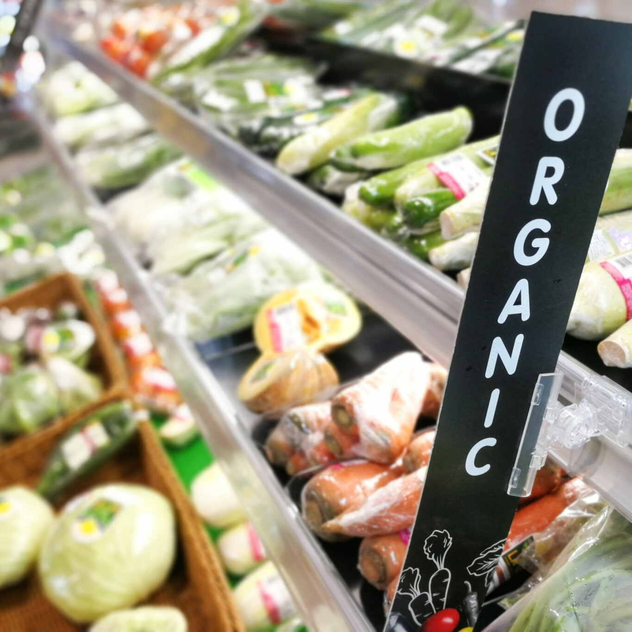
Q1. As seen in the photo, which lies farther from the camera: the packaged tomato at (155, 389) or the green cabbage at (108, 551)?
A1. The packaged tomato.

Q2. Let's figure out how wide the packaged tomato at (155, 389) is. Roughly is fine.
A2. 10 cm.

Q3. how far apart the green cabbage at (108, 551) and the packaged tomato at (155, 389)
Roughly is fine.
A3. 42 cm.

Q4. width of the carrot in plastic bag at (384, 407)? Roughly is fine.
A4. 8 cm.

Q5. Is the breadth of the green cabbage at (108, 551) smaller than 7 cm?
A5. Nope.

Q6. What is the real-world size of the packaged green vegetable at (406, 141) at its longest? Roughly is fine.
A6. 18 cm.

